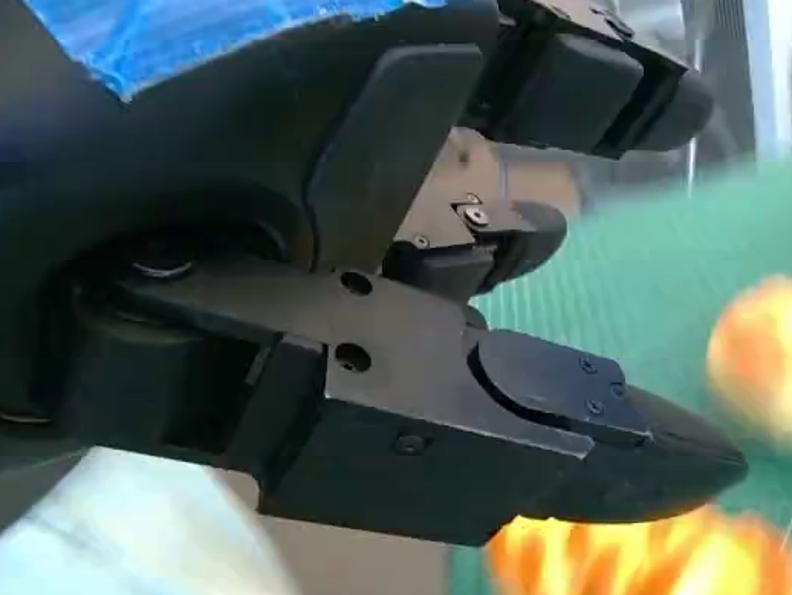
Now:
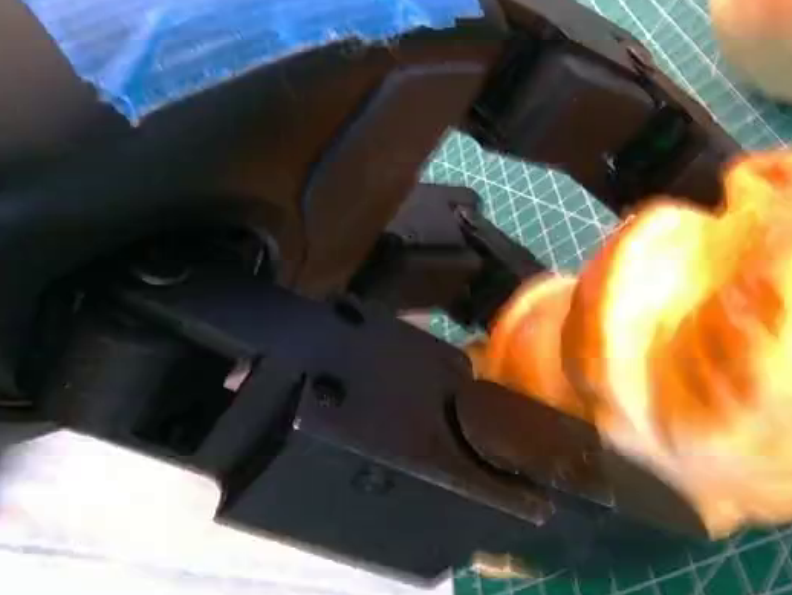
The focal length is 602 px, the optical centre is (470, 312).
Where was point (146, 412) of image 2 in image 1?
on the gripper
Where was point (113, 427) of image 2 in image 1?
on the gripper
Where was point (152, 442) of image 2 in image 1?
on the gripper
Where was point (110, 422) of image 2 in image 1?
on the gripper
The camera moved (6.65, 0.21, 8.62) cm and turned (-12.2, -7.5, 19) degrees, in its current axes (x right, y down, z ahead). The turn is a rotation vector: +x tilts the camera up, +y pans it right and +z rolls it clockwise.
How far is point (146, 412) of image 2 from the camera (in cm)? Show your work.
In image 1: it moves with the camera, so can't triangulate
Depth ≈ 6.3 cm
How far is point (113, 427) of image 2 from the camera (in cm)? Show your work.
In image 1: it moves with the camera, so can't triangulate
Depth ≈ 6.3 cm
